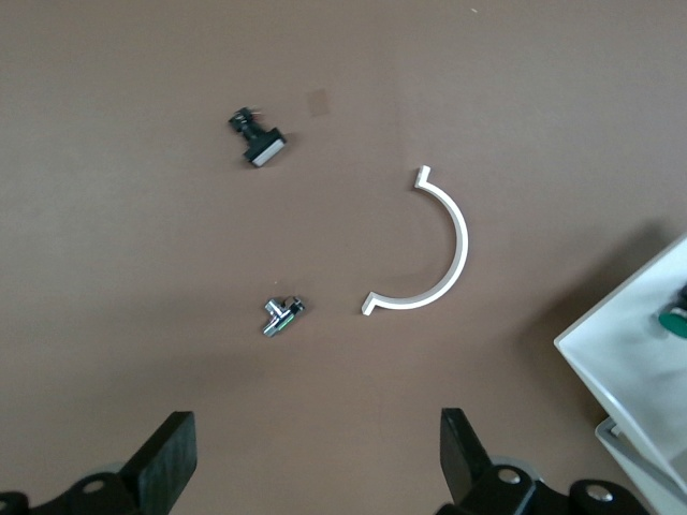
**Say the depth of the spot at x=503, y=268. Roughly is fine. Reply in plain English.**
The spot at x=503, y=268 sits 0.53 m from the camera.

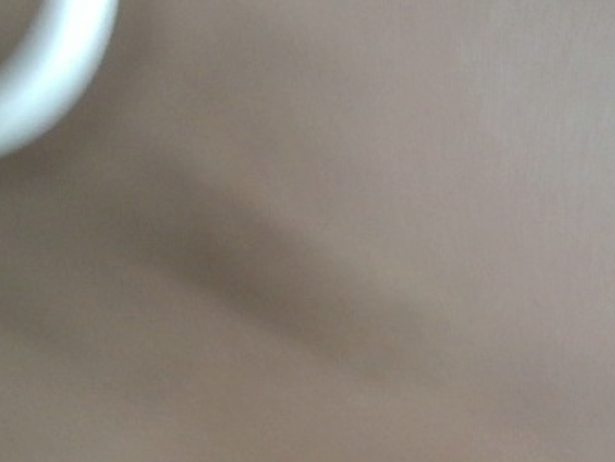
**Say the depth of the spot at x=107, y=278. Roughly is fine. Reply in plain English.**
The spot at x=107, y=278 sits 0.28 m from the camera.

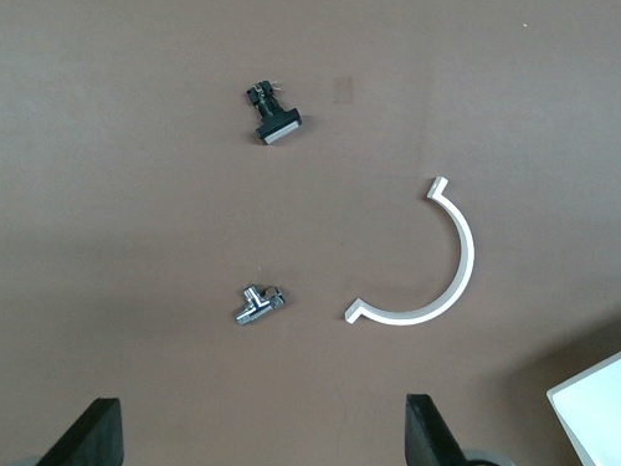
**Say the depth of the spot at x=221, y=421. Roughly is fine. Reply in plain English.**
The spot at x=221, y=421 sits 0.58 m from the camera.

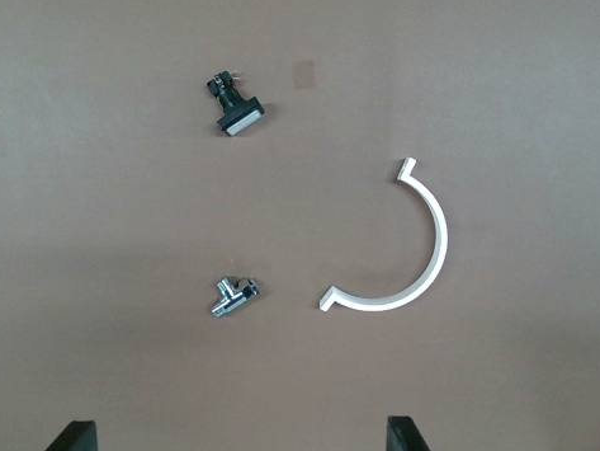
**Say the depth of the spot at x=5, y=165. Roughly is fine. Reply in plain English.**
The spot at x=5, y=165 sits 0.56 m from the camera.

